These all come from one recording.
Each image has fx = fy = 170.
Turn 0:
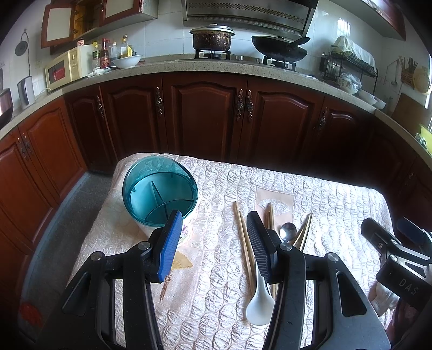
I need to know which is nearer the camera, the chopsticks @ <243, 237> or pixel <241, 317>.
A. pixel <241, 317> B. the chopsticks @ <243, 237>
A
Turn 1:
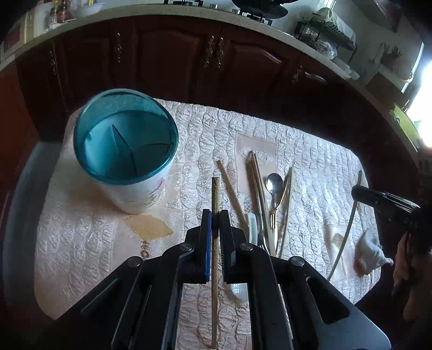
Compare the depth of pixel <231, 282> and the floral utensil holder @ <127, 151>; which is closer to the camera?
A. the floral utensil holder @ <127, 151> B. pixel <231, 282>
B
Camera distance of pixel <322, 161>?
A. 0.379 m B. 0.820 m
A
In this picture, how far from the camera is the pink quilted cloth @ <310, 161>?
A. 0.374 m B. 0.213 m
A
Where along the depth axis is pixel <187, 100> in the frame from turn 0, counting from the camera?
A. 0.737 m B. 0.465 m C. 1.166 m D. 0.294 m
A
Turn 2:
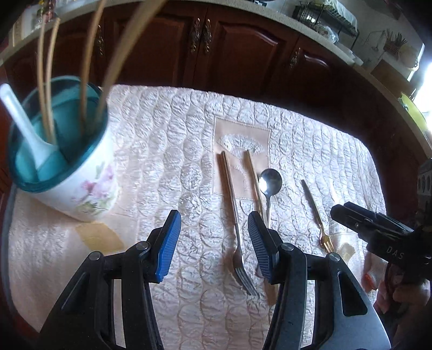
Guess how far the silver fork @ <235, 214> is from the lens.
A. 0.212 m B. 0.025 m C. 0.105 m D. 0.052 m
A
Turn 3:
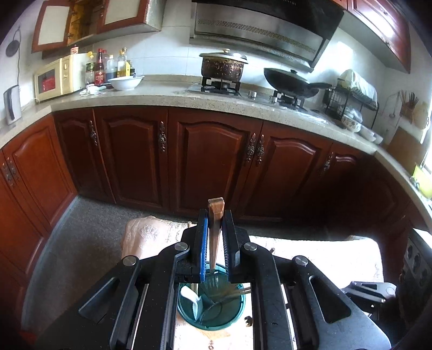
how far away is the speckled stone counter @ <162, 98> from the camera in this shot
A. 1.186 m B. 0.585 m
B
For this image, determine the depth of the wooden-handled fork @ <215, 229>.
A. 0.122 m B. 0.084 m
A
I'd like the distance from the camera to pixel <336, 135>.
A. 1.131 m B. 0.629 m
B
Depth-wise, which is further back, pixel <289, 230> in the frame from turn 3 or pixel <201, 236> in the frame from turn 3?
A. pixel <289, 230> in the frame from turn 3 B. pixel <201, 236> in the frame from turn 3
A
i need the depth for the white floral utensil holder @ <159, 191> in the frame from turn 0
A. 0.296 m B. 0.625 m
A
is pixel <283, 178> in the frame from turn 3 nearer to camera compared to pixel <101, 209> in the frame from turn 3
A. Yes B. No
A
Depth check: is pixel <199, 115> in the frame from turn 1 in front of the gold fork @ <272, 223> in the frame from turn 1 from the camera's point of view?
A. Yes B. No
B
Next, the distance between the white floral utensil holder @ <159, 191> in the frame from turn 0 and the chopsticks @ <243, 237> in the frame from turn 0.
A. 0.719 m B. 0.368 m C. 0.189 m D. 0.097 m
C
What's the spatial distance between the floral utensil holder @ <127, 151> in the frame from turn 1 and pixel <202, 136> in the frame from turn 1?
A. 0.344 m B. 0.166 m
B
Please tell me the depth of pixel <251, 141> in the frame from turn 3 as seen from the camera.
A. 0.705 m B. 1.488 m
A
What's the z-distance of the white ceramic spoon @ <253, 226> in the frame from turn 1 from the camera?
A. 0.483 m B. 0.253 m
B
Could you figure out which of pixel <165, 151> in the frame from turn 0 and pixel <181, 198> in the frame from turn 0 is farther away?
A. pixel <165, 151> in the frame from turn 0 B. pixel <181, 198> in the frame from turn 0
A
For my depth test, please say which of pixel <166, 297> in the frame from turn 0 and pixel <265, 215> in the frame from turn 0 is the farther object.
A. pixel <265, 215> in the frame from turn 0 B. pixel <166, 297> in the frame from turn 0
A
